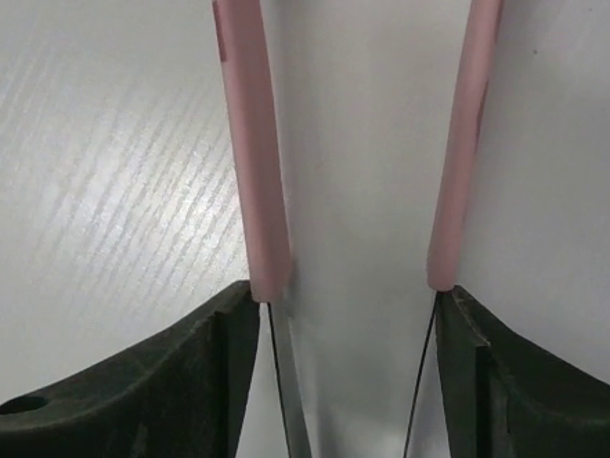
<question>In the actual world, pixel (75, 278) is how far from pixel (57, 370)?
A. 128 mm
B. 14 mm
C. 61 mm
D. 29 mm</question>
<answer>D. 29 mm</answer>
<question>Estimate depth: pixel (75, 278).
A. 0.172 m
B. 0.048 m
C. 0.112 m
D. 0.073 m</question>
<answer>A. 0.172 m</answer>
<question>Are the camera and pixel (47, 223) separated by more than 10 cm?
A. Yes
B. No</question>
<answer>A. Yes</answer>
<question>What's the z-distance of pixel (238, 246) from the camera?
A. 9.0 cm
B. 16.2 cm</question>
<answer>B. 16.2 cm</answer>
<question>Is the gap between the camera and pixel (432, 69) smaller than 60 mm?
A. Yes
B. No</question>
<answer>B. No</answer>
